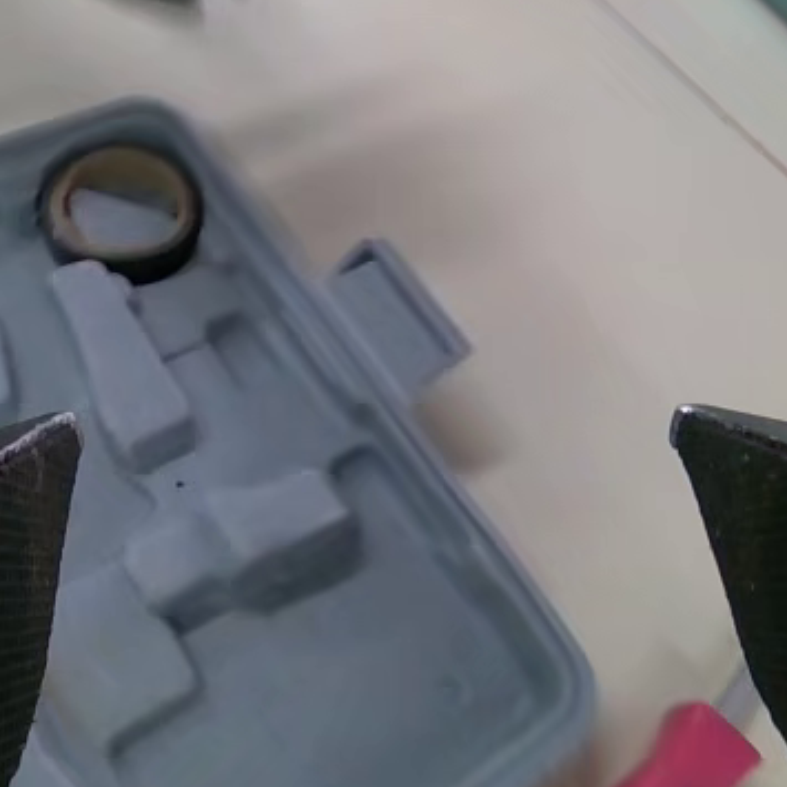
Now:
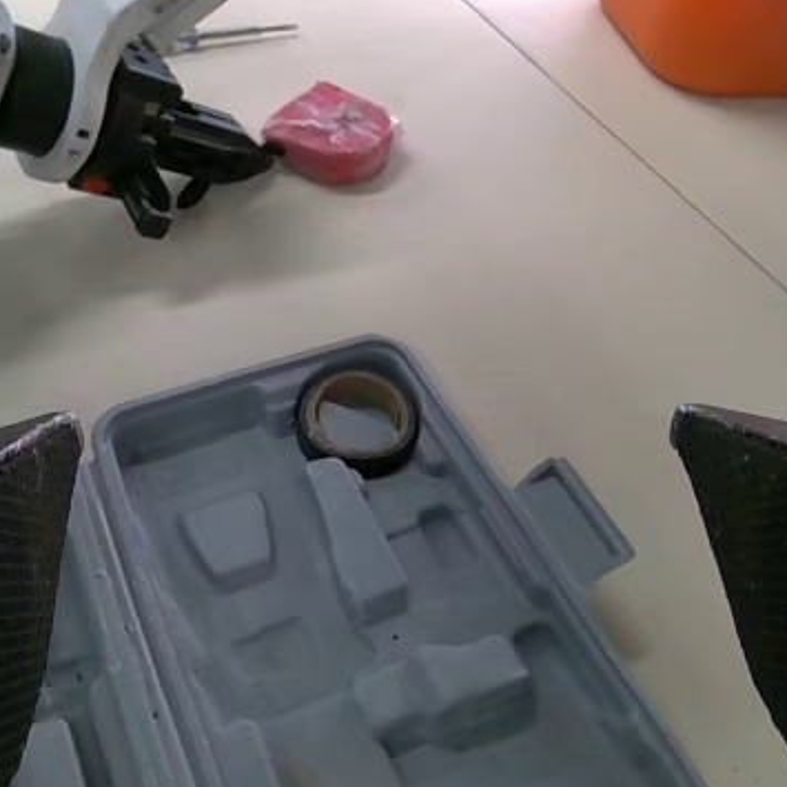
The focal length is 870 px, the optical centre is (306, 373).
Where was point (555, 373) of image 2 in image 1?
[372, 139]
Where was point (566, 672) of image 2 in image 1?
[395, 502]
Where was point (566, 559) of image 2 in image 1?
[390, 364]
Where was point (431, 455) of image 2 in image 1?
[219, 249]
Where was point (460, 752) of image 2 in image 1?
[267, 617]
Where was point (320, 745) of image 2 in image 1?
[85, 634]
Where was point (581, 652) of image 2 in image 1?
[412, 476]
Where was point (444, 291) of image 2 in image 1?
[233, 44]
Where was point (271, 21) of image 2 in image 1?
out of view
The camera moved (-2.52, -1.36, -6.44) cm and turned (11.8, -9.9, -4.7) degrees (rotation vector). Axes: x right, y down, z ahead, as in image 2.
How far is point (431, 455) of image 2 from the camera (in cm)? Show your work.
In image 1: (219, 249)
Lens distortion: small
Corrected for the turn = (219, 249) rotated by (-11.8, 9.9, 4.7) degrees = (373, 429)
Disparity in x = 373 - 431 = -58 px
Pixels from centre = 373 - 306 = 67 px
Depth = (focal length · move right - pixels from centre · move ahead) / disparity = (870 · (-2.52) - 67 · (-6.44)) / (-58) = (-2192.4 - (-431.48)) / (-58) = -1760.92 / (-58) = 30.4 cm
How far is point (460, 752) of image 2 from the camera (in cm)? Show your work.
In image 1: (267, 617)
Lens distortion: small
Corrected for the turn = (267, 617) rotated by (-11.8, 9.9, 4.7) degrees = (392, 829)
Disparity in y = 829 - 752 = 77 px
Pixels from centre = 829 - 373 = 456 px
Depth = (focal length · move down - pixels from centre · move ahead) / disparity = (870 · (-1.36) - 456 · (-6.44)) / 77 = (-1183.2 - (-2936.64)) / 77 = 1753.44 / 77 = 22.8 cm
